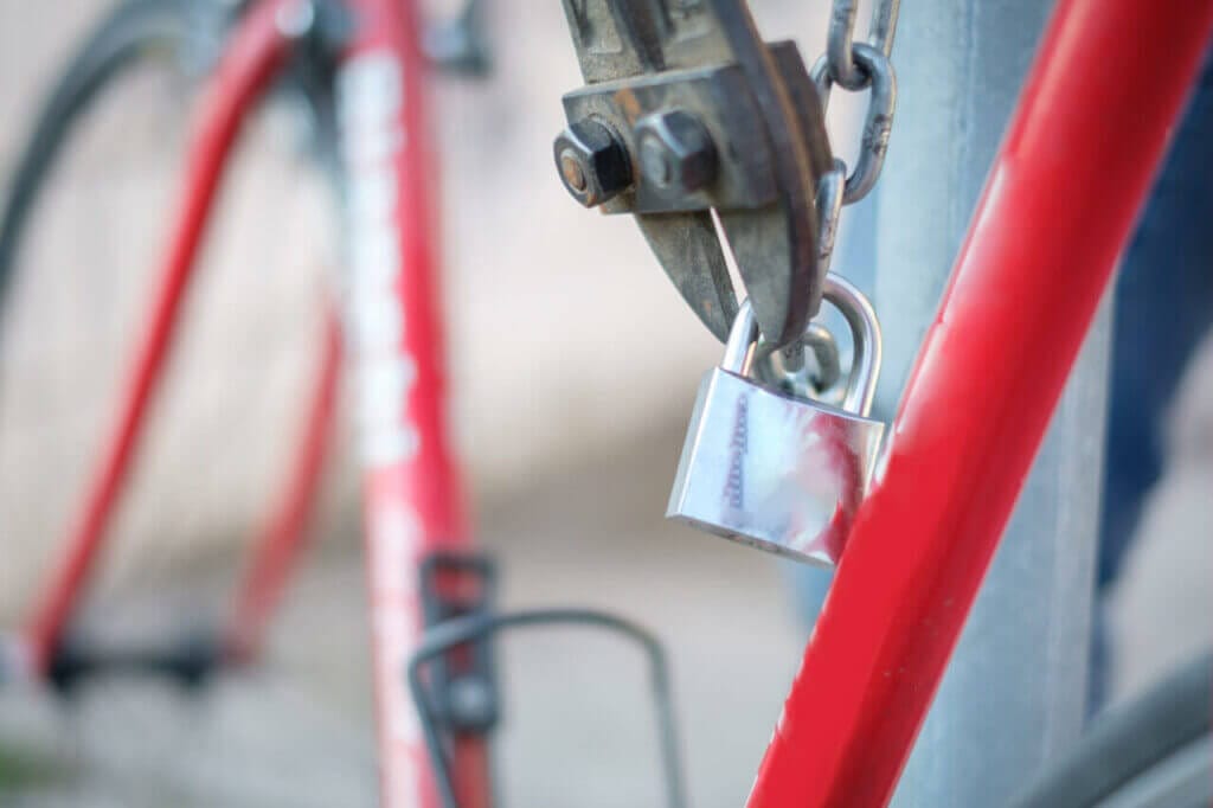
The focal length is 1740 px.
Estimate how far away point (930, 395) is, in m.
0.373
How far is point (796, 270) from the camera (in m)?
0.364
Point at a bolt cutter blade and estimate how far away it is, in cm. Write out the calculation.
Position in the image: (694, 264)
Edge pixels: (663, 213), (727, 337)
Size in the image = sqrt((727 - 663)**2 + (337 - 213)**2) = 140 px
Actual size ~ 3.1 cm
Depth = focal length * actual size / size in the image = 1740 * 3.1 / 140 = 38.5 cm
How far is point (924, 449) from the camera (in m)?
0.372
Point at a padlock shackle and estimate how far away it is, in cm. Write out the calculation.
Position in the image: (859, 340)
Edge pixels: (729, 334), (880, 347)
Size in the image = sqrt((880 - 729)**2 + (347 - 334)**2) = 152 px
Actual size ~ 3.5 cm
Depth = focal length * actual size / size in the image = 1740 * 3.5 / 152 = 40.1 cm
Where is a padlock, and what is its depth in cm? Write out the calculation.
Position in the image: (782, 447)
Edge pixels: (737, 539), (858, 292)
Size in the image = sqrt((858 - 737)**2 + (539 - 292)**2) = 275 px
Actual size ~ 6.0 cm
Depth = focal length * actual size / size in the image = 1740 * 6.0 / 275 = 38.0 cm
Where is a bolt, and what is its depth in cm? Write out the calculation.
Position in the image: (592, 162)
Edge pixels: (571, 123), (610, 198)
Size in the image = sqrt((610 - 571)**2 + (198 - 123)**2) = 85 px
Actual size ~ 1.8 cm
Depth = focal length * actual size / size in the image = 1740 * 1.8 / 85 = 36.8 cm
